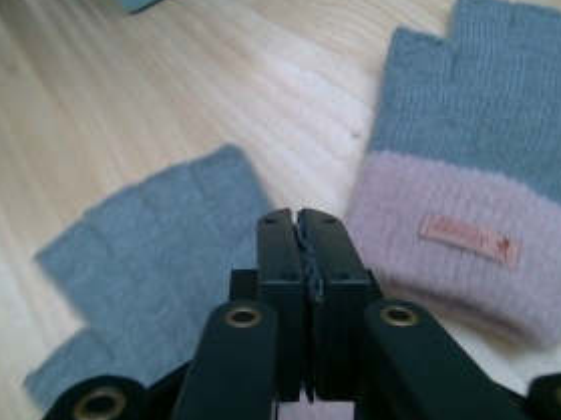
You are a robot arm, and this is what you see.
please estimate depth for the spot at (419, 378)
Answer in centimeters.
Estimated at 5.6 cm.
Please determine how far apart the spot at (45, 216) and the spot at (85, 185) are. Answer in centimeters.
About 2.1 cm apart.
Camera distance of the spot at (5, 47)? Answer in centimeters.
Maybe 22.1 cm.
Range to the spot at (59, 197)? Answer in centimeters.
It's roughly 18.5 cm from the lens.
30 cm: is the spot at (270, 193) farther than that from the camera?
nope
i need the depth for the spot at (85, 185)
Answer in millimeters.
Somewhere near 187 mm.
